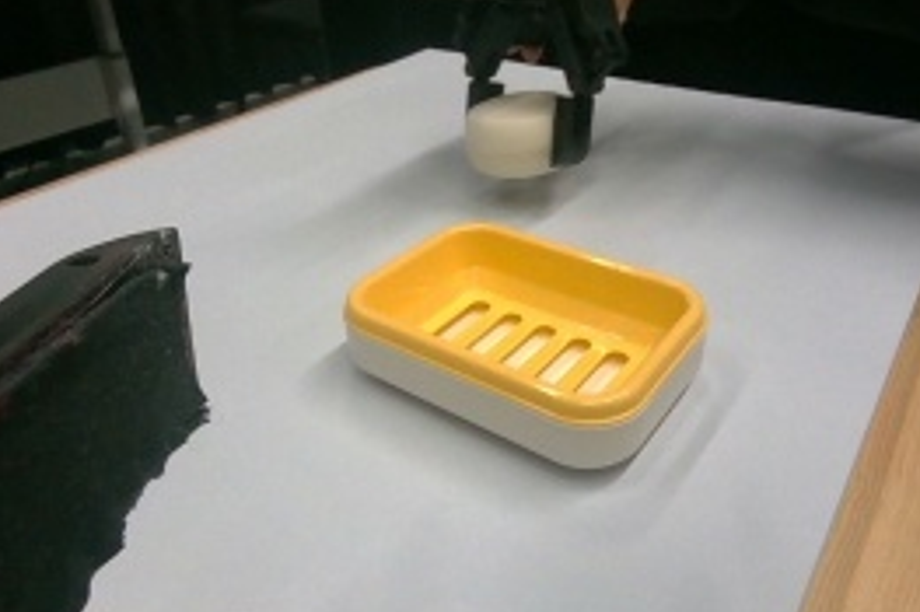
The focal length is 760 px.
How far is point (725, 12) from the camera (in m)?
0.452
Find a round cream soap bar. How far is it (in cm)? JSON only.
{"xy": [512, 120], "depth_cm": 42.2}
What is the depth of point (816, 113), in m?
0.592
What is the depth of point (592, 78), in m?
0.406
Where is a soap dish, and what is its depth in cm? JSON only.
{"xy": [540, 337], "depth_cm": 33.1}
